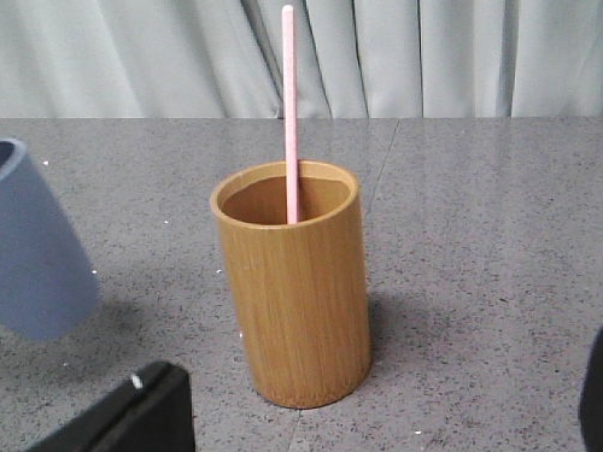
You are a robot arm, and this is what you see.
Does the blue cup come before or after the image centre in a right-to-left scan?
after
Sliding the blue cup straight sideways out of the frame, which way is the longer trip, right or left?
right
